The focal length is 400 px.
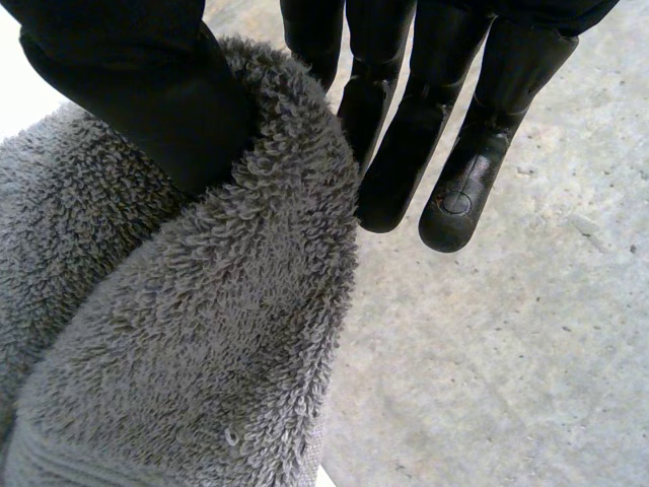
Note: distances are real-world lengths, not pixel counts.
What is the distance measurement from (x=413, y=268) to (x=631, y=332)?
0.323m

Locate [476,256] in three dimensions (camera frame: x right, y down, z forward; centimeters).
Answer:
(25.0, 2.6, 64.3)

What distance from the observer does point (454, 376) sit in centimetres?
63.0

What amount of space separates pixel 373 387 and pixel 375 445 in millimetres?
94

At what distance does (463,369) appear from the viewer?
628 millimetres

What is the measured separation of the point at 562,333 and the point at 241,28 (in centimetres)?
80.1

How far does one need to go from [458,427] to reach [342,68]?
646 mm

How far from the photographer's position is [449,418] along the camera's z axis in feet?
2.051

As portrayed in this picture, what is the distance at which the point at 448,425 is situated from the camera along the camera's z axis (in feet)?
2.049

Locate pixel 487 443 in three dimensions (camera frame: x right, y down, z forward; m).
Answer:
(0.255, 0.312, 0.607)

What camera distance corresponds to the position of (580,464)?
22.54 inches

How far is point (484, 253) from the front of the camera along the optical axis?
2.100 ft

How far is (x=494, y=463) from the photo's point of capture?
60.1 cm

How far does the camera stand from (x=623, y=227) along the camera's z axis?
1.944ft

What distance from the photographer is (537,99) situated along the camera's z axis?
644 mm

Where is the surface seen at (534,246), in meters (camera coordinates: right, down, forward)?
(0.335, 0.009, 0.621)

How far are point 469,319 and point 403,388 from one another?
15.4cm

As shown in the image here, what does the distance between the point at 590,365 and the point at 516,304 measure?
0.428 feet
